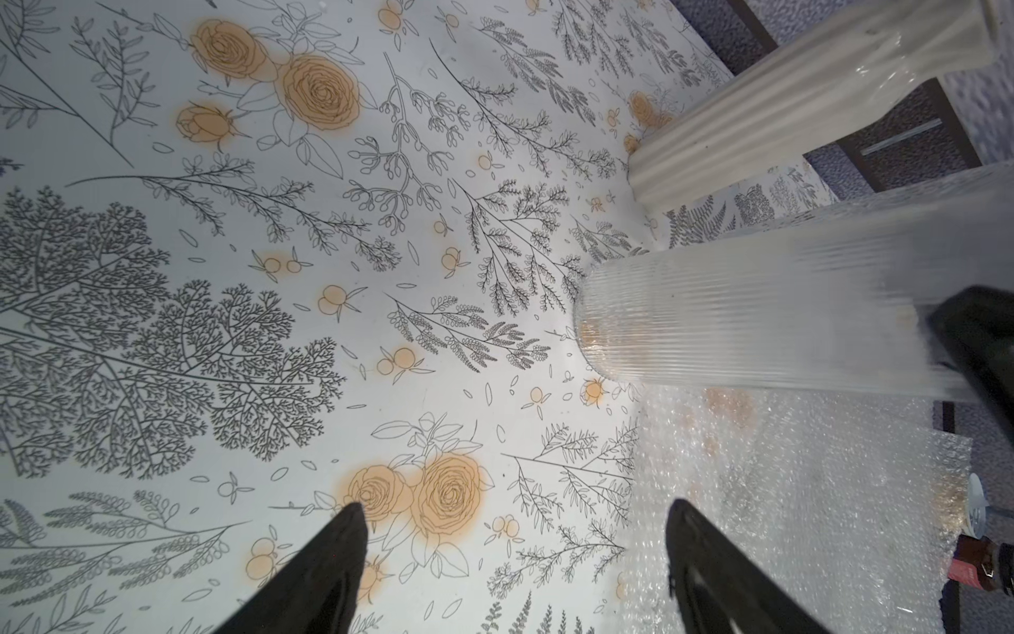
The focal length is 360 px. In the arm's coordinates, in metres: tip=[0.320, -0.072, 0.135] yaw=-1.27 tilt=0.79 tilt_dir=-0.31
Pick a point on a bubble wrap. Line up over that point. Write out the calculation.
Bubble wrap: pixel (778, 509)
Going straight down, the gripper lands at: (407, 444)
Gap right in the picture: about 0.363 m
Gap up in the picture: about -0.091 m
Picture right, in the arm's axes = (cos(yaw), sin(yaw)) = (cos(-1.27), sin(-1.27)) = (0.296, -0.955)
Picture up, in the arm's axes = (-sin(yaw), cos(yaw)) = (0.955, 0.296)
Move = gap right * picture right + gap up * picture up = 0.363 * (0.296, -0.955) + (-0.091) * (0.955, 0.296) = (0.021, -0.374) m
Target = tip + move = (0.320, -0.072) + (0.021, -0.374) = (0.341, -0.446) m
Length of the move = sqrt(0.021^2 + (-0.374)^2) = 0.375 m
Lined up before moving (within 0.02 m)? 0.375 >= 0.02, so no
